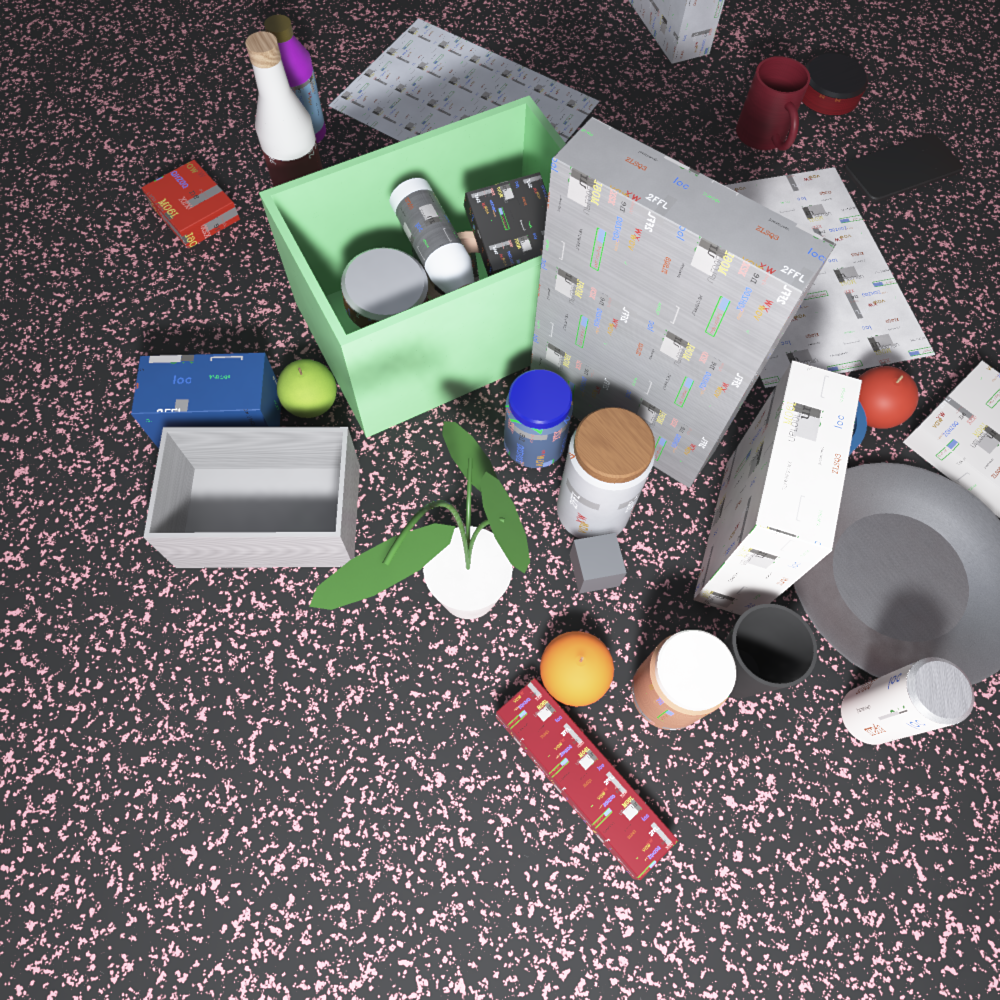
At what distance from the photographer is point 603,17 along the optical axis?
1.140 m

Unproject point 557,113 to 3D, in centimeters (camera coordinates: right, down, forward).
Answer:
(7.7, -51.7, 105.9)

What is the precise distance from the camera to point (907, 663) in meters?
0.756

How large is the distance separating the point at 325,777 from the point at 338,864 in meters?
0.073

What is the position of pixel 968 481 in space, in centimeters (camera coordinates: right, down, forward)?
(49.3, -1.9, 83.3)

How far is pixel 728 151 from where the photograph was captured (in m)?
1.038

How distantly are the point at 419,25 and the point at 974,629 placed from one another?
3.434 ft

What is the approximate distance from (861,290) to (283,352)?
68.6cm

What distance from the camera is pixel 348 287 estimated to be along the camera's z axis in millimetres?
770

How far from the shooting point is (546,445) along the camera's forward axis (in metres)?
0.794

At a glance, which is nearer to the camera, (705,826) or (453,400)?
(705,826)

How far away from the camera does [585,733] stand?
0.735 metres

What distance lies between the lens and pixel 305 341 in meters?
0.903

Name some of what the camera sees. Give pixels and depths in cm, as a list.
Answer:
- jar (605, 472): 67.5 cm
- plate (909, 574): 80.1 cm

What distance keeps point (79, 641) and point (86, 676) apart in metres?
0.036

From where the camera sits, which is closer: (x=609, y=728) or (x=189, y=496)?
(x=609, y=728)

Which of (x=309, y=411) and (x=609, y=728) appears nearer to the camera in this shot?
(x=609, y=728)

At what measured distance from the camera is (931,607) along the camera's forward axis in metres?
0.788
